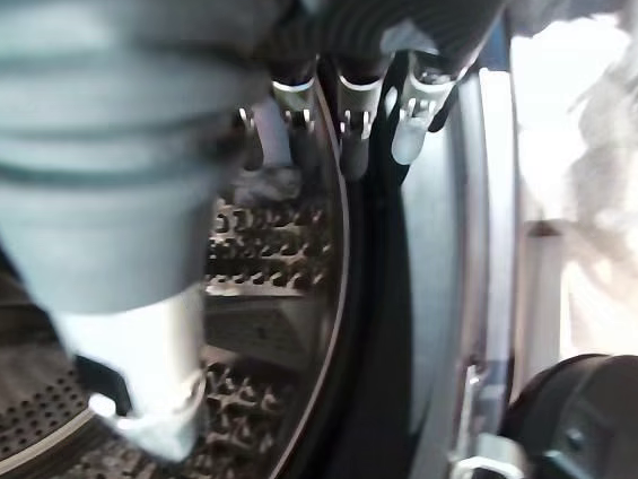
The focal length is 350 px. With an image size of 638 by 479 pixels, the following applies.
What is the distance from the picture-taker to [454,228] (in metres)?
0.17

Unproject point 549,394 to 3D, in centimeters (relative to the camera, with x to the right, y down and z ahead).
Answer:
(11.6, 7.9, 18.0)

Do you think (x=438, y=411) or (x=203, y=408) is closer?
(x=203, y=408)

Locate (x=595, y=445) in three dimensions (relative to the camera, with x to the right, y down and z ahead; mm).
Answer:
(126, 94, 161)

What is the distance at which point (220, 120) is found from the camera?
0.204ft

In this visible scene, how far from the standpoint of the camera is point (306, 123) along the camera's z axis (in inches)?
6.03

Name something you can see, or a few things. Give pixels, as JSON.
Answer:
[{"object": "perforated drum wall", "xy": [260, 307]}]

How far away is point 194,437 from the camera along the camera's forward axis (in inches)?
3.89

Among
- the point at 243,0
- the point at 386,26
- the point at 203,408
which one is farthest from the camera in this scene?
the point at 203,408

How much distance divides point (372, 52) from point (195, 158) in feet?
0.15

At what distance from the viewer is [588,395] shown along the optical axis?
6.84 inches

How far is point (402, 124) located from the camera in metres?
0.14

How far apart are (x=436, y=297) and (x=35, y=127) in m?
0.17

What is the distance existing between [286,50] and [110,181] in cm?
4.4

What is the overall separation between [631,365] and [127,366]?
0.758ft

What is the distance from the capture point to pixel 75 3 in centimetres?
4.1

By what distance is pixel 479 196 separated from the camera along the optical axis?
0.17 m

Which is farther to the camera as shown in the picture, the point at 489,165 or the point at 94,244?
the point at 489,165
